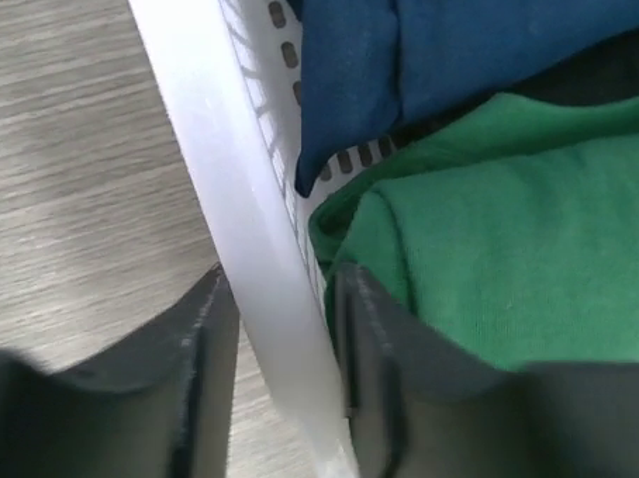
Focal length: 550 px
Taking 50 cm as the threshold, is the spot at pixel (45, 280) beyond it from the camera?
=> No.
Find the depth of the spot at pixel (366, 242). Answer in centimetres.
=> Somewhere near 14.0 cm.
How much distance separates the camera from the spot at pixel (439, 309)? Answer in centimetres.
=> 13.4 cm, roughly.
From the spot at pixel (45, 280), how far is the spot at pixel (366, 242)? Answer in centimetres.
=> About 13.5 cm.
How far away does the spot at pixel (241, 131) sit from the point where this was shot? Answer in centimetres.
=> The depth is 11.3 cm.
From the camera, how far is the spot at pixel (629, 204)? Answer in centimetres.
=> Maybe 15.0 cm.
